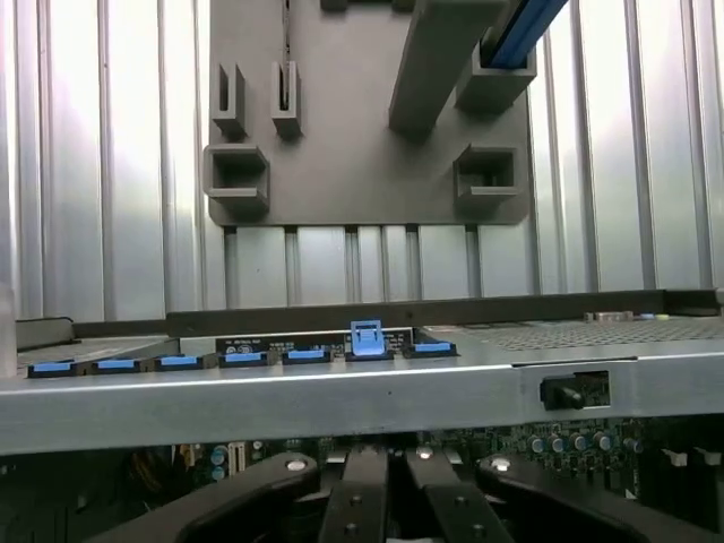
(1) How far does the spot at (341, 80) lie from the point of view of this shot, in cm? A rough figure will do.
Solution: 29cm
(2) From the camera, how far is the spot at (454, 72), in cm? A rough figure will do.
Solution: 23cm
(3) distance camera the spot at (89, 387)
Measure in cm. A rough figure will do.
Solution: 12cm
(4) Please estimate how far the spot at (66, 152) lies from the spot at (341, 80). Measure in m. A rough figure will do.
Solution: 0.19m
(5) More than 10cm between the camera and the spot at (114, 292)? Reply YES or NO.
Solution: YES
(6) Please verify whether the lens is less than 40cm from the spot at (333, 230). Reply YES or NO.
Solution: YES
